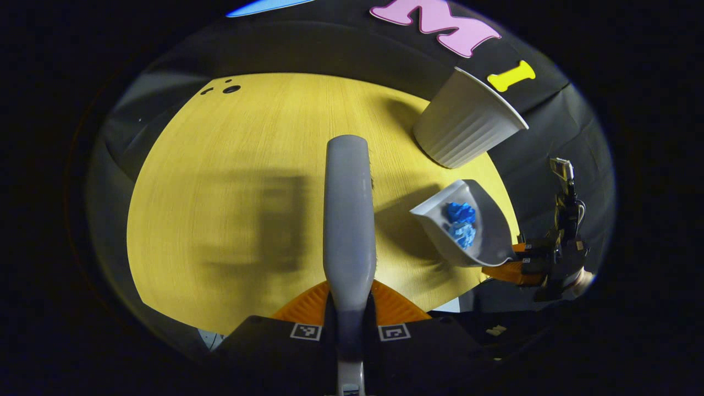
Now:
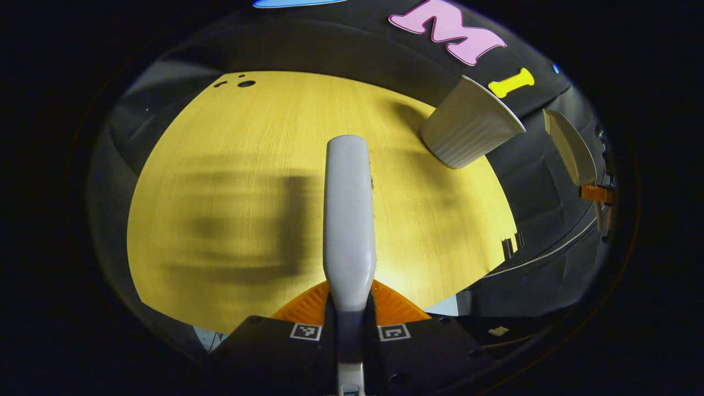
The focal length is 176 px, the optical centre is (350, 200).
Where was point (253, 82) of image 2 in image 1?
[238, 87]
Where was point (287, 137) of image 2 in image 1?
[269, 141]
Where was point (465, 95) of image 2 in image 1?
[459, 89]
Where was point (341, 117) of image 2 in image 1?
[327, 117]
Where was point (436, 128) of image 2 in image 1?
[430, 124]
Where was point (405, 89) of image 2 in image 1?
[396, 83]
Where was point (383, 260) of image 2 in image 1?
hidden
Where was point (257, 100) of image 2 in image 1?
[242, 105]
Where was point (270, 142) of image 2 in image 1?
[253, 147]
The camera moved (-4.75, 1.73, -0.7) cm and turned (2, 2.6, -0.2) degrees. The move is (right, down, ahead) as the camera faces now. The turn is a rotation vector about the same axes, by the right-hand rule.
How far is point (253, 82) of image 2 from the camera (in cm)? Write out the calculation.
In image 1: (238, 87)
Lens distortion: too large to triangulate
Depth ≈ 33.8 cm
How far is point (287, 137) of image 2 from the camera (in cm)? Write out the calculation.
In image 1: (269, 141)
Lens distortion: too large to triangulate
Depth ≈ 29.4 cm
